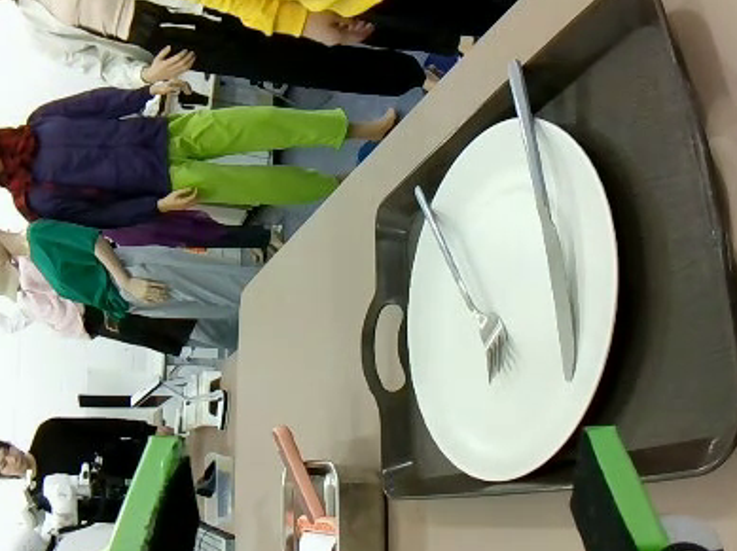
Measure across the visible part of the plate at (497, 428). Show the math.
Real size: about 25.2 cm
Opposite edges: (512, 120), (512, 478)
Size in the image = 478 - 120 = 358 px
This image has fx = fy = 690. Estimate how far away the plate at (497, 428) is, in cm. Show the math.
Depth = focal length * real size / size in the image = 690 * 25.2 / 358 = 48.6 cm
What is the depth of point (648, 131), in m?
0.389
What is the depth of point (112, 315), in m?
2.668
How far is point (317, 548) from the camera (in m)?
0.698
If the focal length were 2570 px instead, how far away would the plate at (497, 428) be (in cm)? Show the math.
Depth = focal length * real size / size in the image = 2570 * 25.2 / 358 = 180.9 cm
